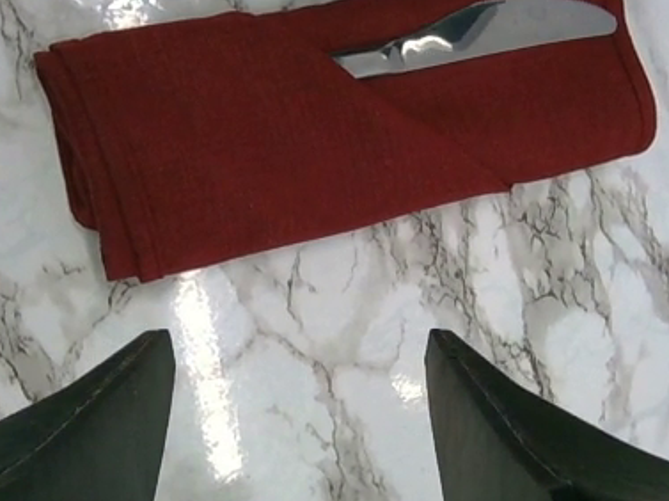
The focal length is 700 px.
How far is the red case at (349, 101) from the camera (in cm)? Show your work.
Actual size: about 8.7 cm
Edge pixels: (325, 4), (379, 221)
Size in pixels = sqrt((379 - 325)^2 + (221 - 4)^2) = 224 px
Depth = focal length * actual size / size in pixels = 700 * 8.7 / 224 = 27.2 cm
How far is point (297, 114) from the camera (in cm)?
25.9
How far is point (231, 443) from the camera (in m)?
0.29
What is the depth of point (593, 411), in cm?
36.2
